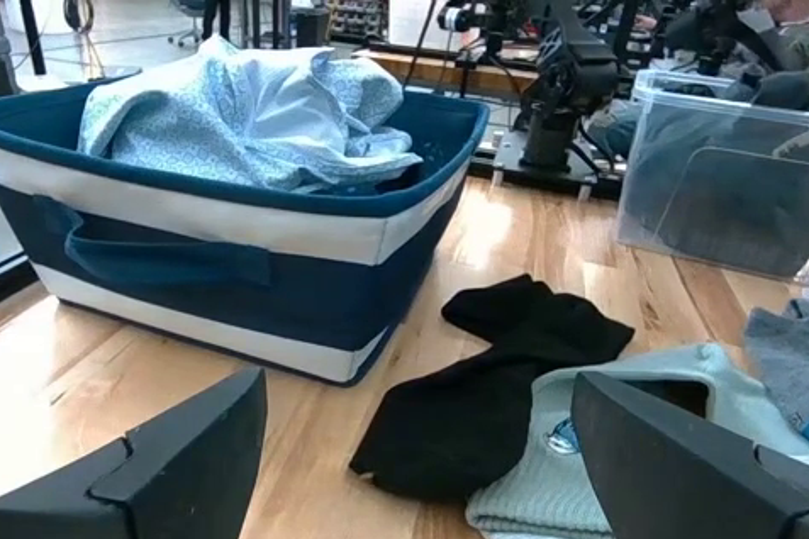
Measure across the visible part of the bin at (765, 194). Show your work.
Actual size ≈ 15.5 cm
Edges: (753, 272), (776, 109)
Apparent size = sqrt((776 - 753)^2 + (272 - 109)^2) = 165 px
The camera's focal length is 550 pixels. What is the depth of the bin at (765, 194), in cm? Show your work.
Depth = focal length * actual size / apparent size = 550 * 15.5 / 165 = 51.7 cm
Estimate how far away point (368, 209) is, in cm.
24.6
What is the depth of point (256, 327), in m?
0.321
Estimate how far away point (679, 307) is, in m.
0.465
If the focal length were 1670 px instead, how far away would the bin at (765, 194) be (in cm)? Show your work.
Depth = focal length * actual size / apparent size = 1670 * 15.5 / 165 = 156.9 cm
